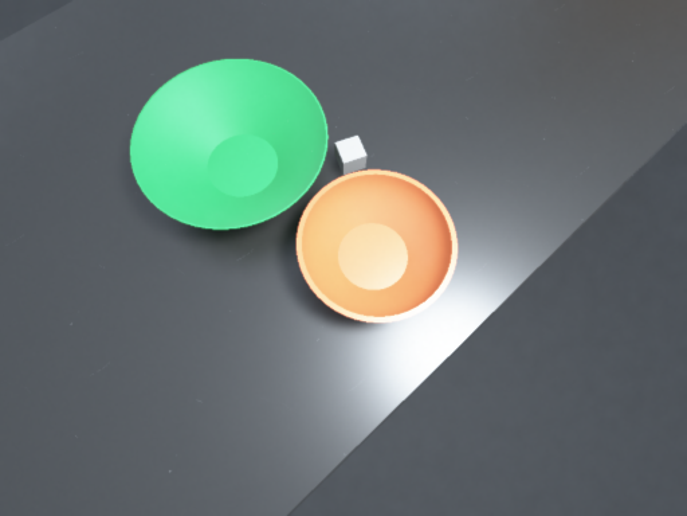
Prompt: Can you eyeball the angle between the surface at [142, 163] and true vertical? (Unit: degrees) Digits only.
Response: 41

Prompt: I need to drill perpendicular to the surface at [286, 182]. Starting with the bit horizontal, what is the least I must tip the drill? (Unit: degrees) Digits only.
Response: 50

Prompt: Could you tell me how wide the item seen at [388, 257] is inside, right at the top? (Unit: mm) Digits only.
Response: 124

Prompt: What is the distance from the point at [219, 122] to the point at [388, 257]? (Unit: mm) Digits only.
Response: 214

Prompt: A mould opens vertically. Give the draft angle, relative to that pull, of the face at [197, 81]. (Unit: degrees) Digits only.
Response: 43

